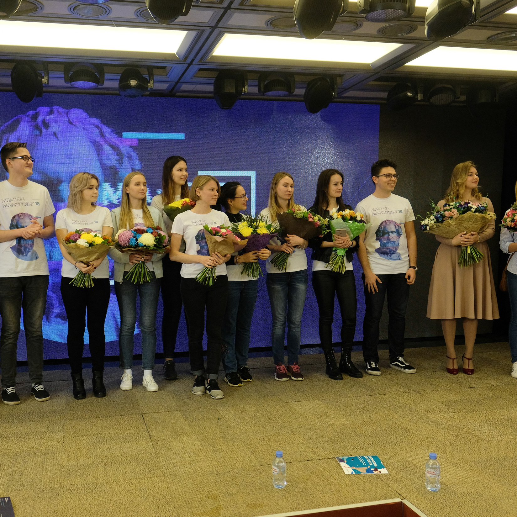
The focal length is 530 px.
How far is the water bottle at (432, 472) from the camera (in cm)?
244.4
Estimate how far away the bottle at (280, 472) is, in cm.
250.6
